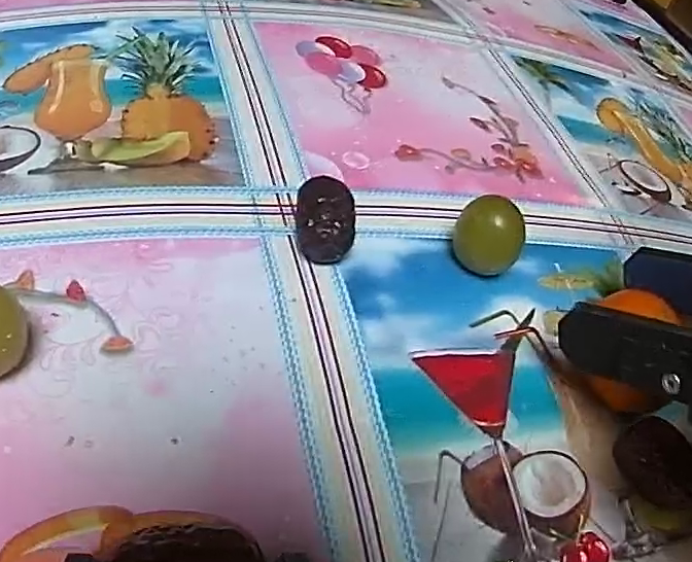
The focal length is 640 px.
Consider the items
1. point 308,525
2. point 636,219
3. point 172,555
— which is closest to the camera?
point 172,555

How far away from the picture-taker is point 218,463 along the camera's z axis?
14.0 cm

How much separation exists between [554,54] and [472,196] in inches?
7.79

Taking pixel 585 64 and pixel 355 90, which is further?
pixel 585 64

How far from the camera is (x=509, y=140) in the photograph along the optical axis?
27.5 centimetres

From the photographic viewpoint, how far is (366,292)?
0.188 metres

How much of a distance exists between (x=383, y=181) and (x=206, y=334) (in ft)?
0.315

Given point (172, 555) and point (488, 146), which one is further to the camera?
point (488, 146)

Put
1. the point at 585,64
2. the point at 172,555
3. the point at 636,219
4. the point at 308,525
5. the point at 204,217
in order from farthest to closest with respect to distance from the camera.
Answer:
1. the point at 585,64
2. the point at 636,219
3. the point at 204,217
4. the point at 308,525
5. the point at 172,555

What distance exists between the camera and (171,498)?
13.1cm

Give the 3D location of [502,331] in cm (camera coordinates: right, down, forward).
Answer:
(4.9, 1.4, 19.4)

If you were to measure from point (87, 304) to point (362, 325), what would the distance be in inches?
3.02

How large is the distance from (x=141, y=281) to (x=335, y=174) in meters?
0.084

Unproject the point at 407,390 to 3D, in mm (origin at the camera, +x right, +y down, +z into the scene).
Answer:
(17, 29, 168)

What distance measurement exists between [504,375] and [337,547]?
7.6cm

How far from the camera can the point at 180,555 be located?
10.6cm

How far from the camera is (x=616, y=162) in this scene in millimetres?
298

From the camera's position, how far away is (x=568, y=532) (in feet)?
0.501

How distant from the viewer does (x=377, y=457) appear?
0.499ft

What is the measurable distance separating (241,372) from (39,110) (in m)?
0.138

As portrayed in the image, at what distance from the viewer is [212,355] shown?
16.0 cm

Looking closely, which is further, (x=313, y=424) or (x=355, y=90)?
(x=355, y=90)

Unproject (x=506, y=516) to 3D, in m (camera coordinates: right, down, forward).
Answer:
(0.043, 0.057, 0.151)
